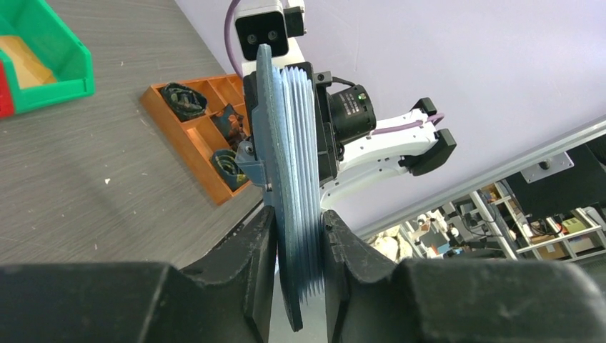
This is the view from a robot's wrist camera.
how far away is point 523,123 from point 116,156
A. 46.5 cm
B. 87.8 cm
B
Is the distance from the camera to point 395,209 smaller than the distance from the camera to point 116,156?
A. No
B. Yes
A
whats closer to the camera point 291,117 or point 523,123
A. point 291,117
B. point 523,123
A
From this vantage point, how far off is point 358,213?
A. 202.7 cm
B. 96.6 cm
B
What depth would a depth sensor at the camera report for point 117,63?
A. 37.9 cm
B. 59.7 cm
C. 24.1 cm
B
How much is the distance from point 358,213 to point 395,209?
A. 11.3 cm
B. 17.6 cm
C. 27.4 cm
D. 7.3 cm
A
